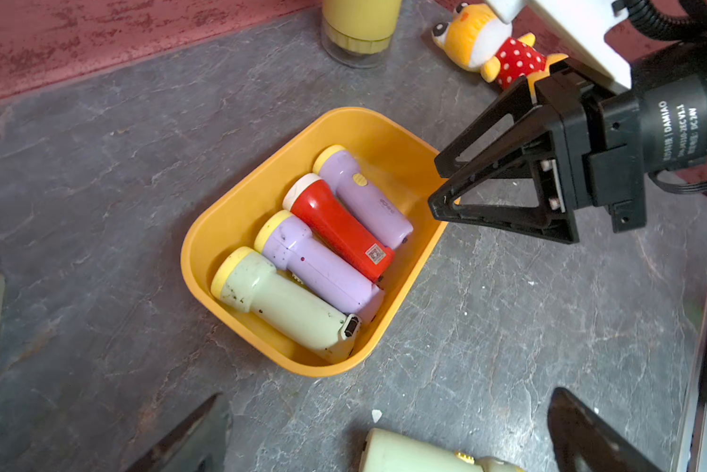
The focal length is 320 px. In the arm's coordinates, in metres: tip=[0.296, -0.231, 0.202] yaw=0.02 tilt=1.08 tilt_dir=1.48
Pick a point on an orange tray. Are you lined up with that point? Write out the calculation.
Orange tray: pixel (394, 155)
Going straight down, the gripper lands at: (340, 438)
Offset right in the image ≈ 0.036 m
Offset up in the image ≈ 0.259 m
Image right, in the arm's axes = (cos(yaw), sin(yaw)) = (cos(0.02), sin(0.02)) = (1.000, 0.020)
Image up, in the arm's axes = (-sin(yaw), cos(yaw)) = (-0.020, 1.000)
Move = offset right * image right + offset up * image up = 0.036 * (1.000, 0.020) + 0.259 * (-0.020, 1.000) = (0.031, 0.260) m
New position = tip + move = (0.296, -0.231) + (0.031, 0.260) = (0.327, 0.029) m
Length of the move = sqrt(0.031^2 + 0.260^2) = 0.262 m
Lined up (within 0.02 m)? 0.262 >= 0.02, so no
